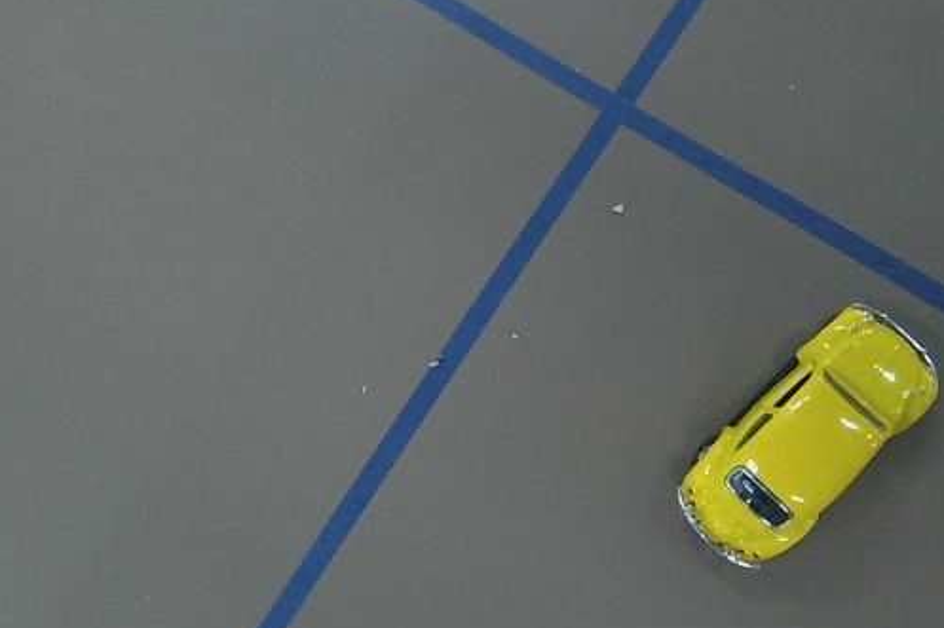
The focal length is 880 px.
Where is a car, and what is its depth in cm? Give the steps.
Position in the image: (808, 437)
Edge pixels: (707, 542), (908, 334)
Apparent span = sqrt((908 - 707)**2 + (542 - 334)**2) = 289 px
Real span ~ 10.8 cm
Depth = focal length * real span / apparent span = 880 * 10.8 / 289 = 32.9 cm
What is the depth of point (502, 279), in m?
0.366
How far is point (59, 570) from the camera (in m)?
0.366
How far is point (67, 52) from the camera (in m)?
0.406
